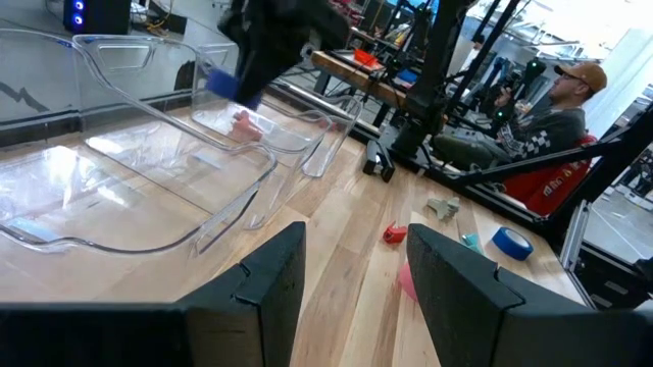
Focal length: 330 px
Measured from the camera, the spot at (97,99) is 39.5cm away.
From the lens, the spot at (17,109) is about 33.2cm away.
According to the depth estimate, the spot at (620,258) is 76.1cm from the camera.
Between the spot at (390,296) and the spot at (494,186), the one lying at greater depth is the spot at (494,186).
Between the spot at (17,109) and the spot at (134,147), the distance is 10.7cm.
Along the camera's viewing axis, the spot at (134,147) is 39.4cm out.
